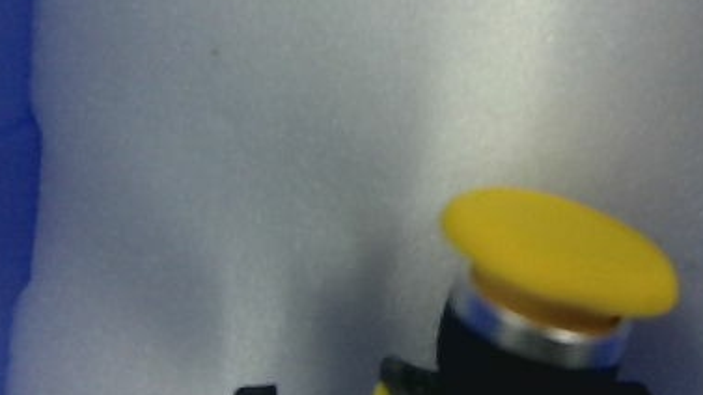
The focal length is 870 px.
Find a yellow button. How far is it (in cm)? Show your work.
Position in the image: (554, 259)
Edges: (445, 228), (675, 298)
Span in the image = sqrt((675 - 445)^2 + (298 - 228)^2) = 240 px
Actual span: about 4.1 cm
Distance = focal length * actual span / span in the image = 870 * 4.1 / 240 = 14.9 cm
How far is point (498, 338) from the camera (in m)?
0.140
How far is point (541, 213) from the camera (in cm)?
15.7
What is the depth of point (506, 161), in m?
0.162
